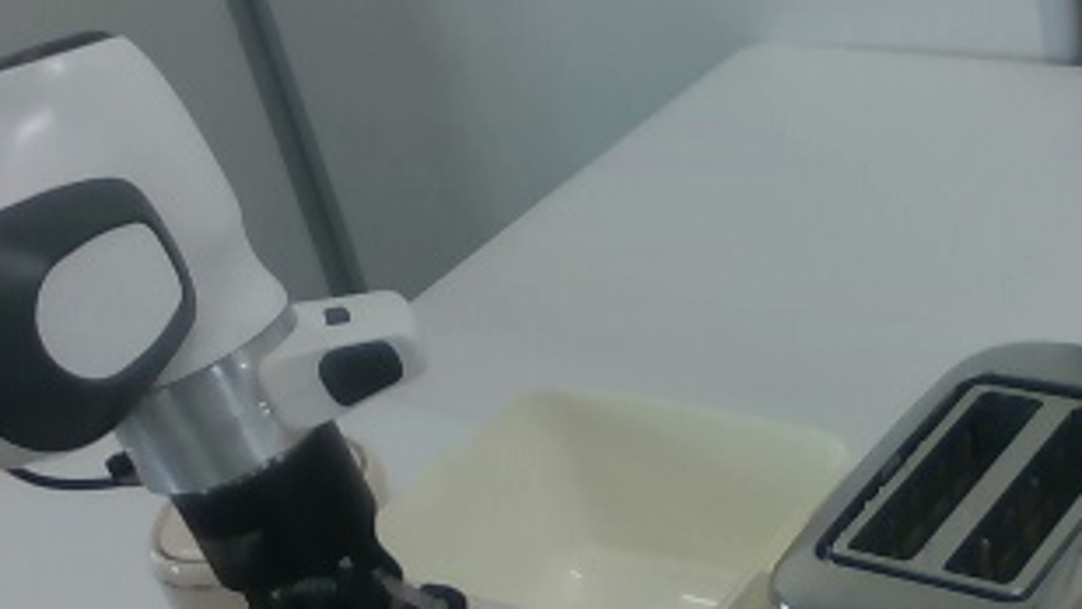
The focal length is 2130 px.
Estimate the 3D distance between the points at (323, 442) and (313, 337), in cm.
5.0
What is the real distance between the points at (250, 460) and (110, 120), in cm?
14.4
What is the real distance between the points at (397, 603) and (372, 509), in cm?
4.2
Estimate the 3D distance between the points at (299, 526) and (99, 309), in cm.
14.8
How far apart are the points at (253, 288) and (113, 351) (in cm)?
9.8
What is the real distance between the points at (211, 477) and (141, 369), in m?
0.083
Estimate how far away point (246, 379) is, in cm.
84.1
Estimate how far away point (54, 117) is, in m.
0.783
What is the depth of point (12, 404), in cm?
73.9
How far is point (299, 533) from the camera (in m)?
0.871
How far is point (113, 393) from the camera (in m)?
0.765
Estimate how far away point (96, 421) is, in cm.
76.6
